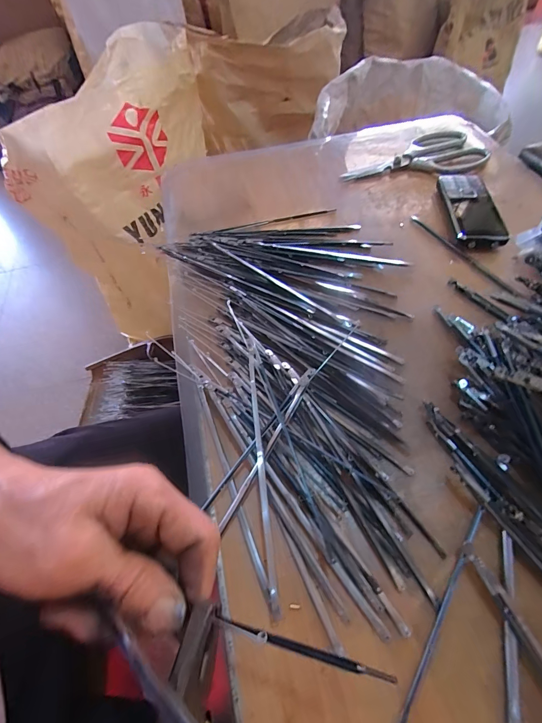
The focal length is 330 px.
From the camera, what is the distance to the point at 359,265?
357 mm

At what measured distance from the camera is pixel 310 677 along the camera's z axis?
0.187 m

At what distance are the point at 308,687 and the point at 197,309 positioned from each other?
0.291 meters

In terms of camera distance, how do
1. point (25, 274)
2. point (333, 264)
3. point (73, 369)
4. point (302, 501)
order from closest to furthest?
point (302, 501), point (333, 264), point (73, 369), point (25, 274)

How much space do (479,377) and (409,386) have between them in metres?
0.051

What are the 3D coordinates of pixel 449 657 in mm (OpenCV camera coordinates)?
(100, 166, 188)

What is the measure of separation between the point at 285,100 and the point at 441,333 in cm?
74.1

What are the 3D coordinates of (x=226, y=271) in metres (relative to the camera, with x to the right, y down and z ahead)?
(-0.047, -0.096, 0.357)

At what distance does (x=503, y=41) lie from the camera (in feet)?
4.701

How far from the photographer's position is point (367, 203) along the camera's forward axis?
420 millimetres

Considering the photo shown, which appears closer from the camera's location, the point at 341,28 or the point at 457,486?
the point at 457,486

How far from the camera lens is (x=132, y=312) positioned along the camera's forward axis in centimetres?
99.7

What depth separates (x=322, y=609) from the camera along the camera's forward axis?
20.2 centimetres

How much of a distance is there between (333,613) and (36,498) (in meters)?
0.175

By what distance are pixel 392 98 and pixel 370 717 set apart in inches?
39.65

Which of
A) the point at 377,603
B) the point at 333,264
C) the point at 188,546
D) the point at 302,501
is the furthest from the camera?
the point at 333,264

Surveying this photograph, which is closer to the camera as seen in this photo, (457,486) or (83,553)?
(83,553)

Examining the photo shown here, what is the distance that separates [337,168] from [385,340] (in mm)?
292

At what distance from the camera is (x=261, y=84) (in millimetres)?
721

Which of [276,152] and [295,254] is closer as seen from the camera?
[295,254]

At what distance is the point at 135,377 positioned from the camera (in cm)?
94.7

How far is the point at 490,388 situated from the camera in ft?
0.826

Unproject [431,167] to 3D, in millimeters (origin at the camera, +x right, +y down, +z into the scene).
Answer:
(214, -258, 447)
